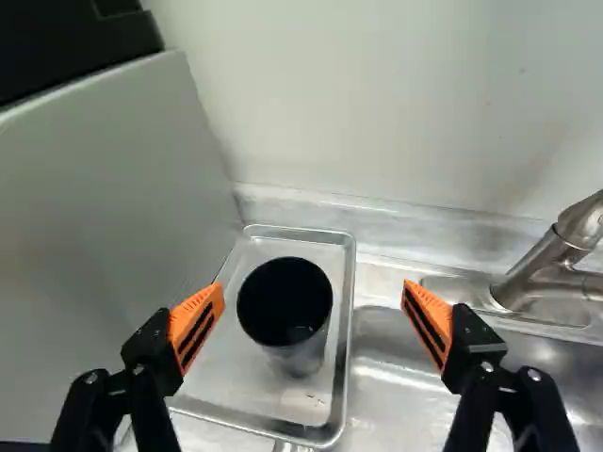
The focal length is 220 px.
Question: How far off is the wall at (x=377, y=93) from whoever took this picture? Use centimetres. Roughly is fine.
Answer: Roughly 30 centimetres.

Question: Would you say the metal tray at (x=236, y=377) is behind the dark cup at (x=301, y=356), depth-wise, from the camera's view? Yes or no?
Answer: Yes

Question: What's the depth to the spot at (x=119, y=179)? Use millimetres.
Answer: It's about 207 millimetres away.

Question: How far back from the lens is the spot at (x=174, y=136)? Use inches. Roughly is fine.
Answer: It's roughly 10 inches from the lens.

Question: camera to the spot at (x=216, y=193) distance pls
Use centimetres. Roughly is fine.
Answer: 36 centimetres, roughly.

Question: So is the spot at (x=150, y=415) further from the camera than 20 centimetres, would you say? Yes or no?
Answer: No

